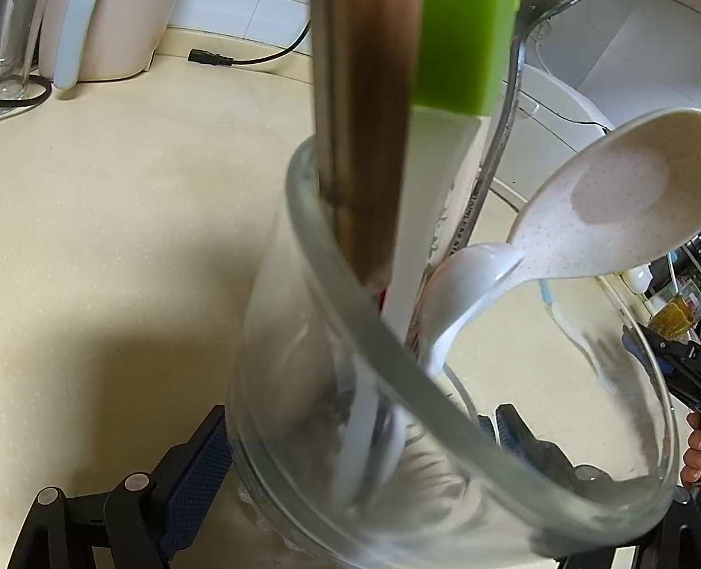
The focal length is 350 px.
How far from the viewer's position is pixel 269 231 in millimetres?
197

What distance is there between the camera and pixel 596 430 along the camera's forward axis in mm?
208

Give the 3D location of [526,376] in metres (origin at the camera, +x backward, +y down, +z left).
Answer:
(-0.213, 0.061, -0.121)

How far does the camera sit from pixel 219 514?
0.303 feet

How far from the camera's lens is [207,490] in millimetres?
78

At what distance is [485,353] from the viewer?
0.687ft

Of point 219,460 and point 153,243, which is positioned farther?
point 153,243

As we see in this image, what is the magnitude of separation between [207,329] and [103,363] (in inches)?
1.90

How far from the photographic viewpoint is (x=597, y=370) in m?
0.270

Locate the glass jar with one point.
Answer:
(484, 442)

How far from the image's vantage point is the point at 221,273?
0.542 feet

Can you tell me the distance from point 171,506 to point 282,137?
0.306 m

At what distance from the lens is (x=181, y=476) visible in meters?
0.067

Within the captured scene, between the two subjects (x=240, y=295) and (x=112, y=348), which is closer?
(x=112, y=348)

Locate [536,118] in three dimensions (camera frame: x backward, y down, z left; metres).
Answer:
(-0.400, -0.237, -0.255)

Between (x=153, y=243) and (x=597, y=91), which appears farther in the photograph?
(x=597, y=91)

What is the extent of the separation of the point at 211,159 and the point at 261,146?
0.181 ft

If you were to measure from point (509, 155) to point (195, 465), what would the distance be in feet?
1.710
